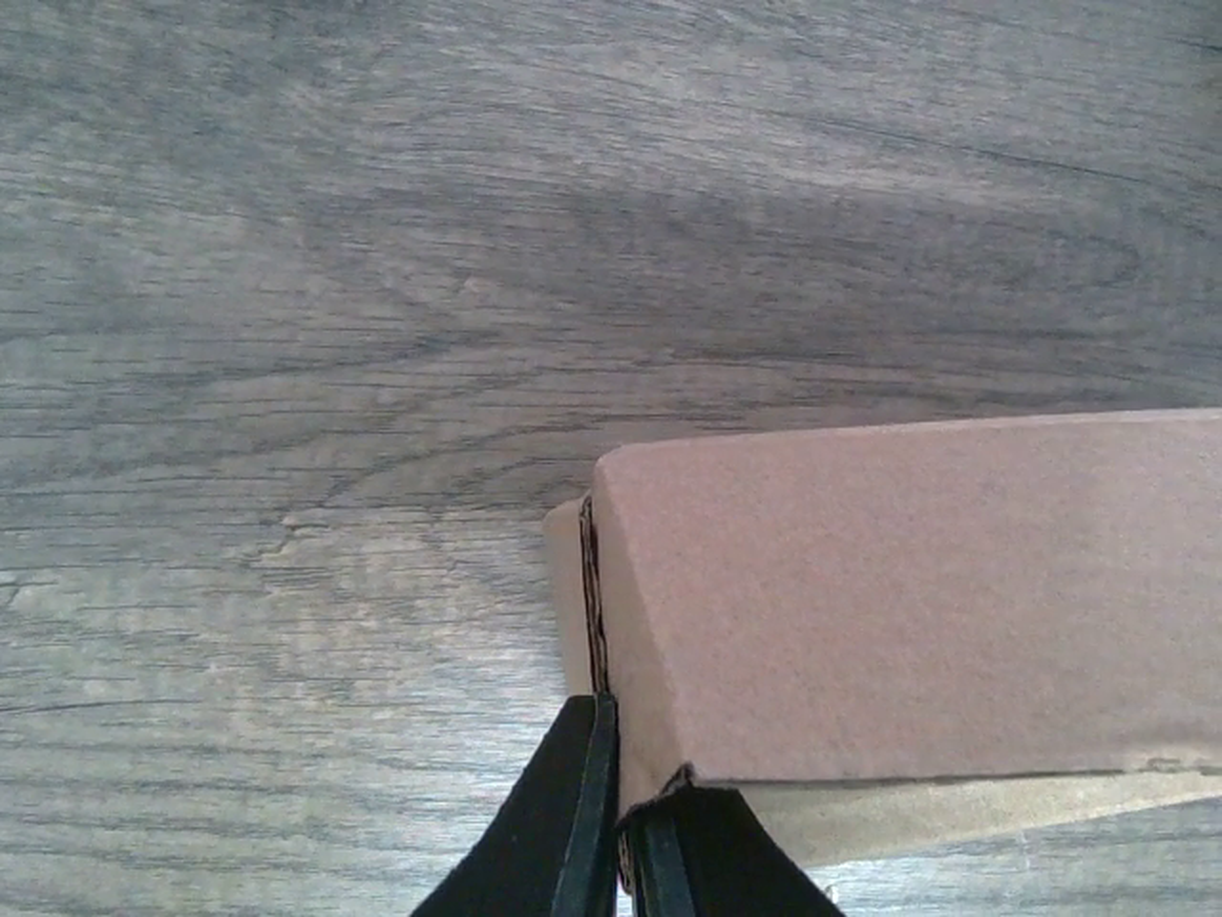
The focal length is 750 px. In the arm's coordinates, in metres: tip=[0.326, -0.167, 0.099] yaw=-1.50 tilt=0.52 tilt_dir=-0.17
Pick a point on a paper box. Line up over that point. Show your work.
Paper box: pixel (923, 635)
Where the gripper would land: (574, 633)
Gap right in the image ≈ 0.035 m
Gap up in the image ≈ 0.014 m
Image right, in the arm's axes = (cos(yaw), sin(yaw)) = (cos(-1.50), sin(-1.50)) = (0.071, -0.997)
Image up, in the arm's axes = (-sin(yaw), cos(yaw)) = (0.997, 0.071)
Move = gap right · image right + gap up · image up = 0.035 · (0.071, -0.997) + 0.014 · (0.997, 0.071) = (0.016, -0.034) m
New position = tip + move = (0.326, -0.167) + (0.016, -0.034) = (0.342, -0.201) m
Distance to move = √(0.016² + (-0.034)²) = 0.038 m
Lined up already (within 0.02 m)? 0.038 ≥ 0.02, so no
